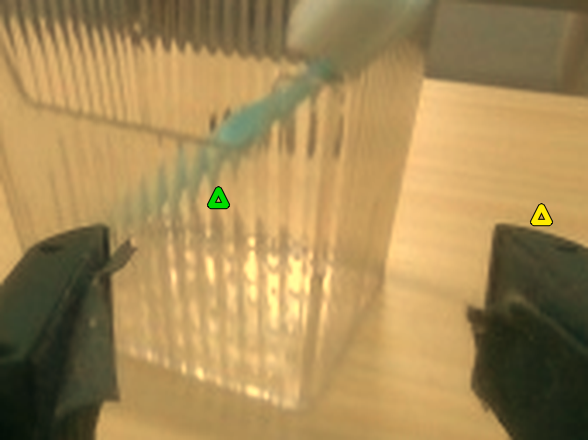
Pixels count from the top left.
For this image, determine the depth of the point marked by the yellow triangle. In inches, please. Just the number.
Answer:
12.3
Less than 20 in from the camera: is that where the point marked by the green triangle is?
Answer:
Yep.
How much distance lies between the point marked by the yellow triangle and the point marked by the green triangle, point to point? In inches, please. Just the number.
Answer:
6.9
